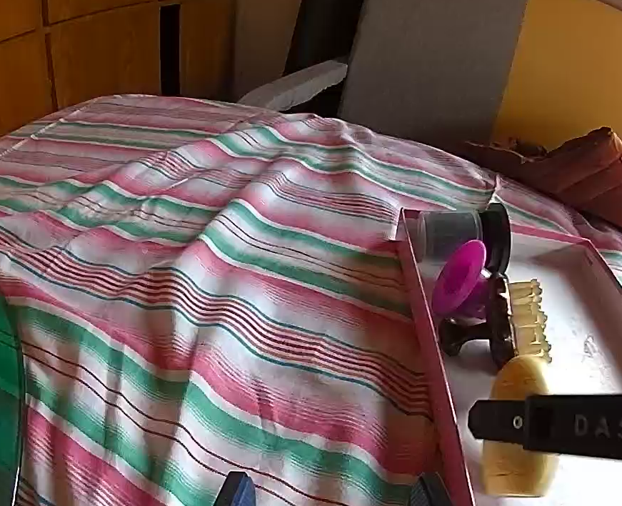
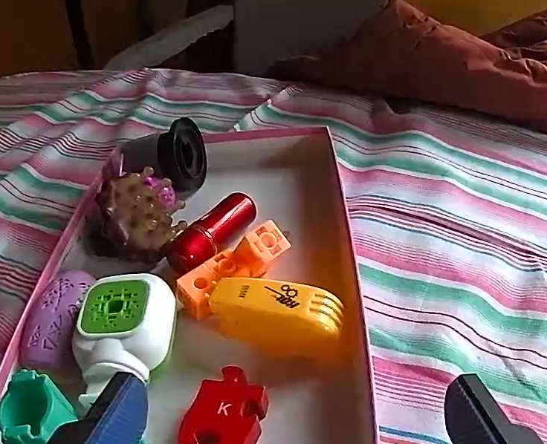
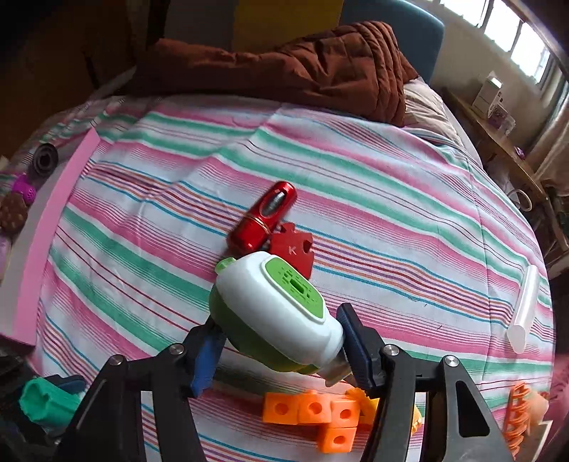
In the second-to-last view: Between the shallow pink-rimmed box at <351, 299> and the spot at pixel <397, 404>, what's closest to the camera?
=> Looks like the spot at pixel <397, 404>.
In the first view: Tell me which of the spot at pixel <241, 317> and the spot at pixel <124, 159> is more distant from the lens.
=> The spot at pixel <124, 159> is the farther one.
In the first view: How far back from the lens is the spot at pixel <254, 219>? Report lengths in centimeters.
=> Estimated at 37 cm.
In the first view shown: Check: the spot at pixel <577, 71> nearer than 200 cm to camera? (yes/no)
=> Yes
